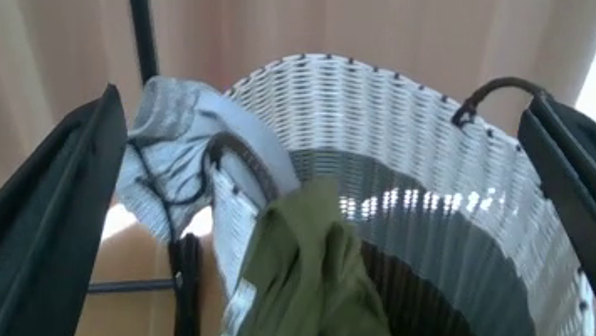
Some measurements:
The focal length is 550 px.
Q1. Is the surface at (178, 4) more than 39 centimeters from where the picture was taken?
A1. yes

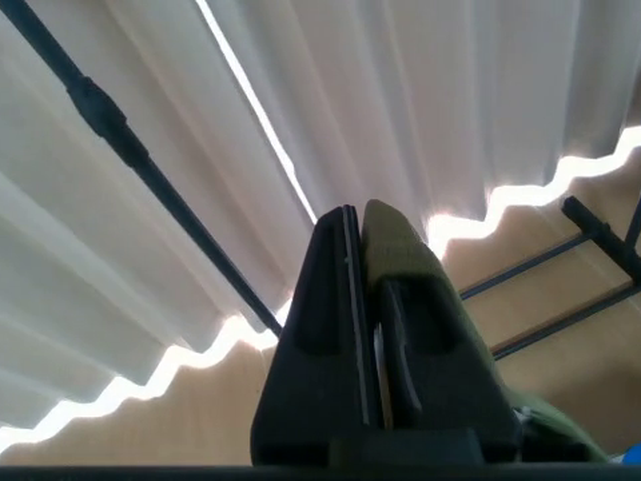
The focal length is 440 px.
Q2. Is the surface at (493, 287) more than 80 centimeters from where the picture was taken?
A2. yes

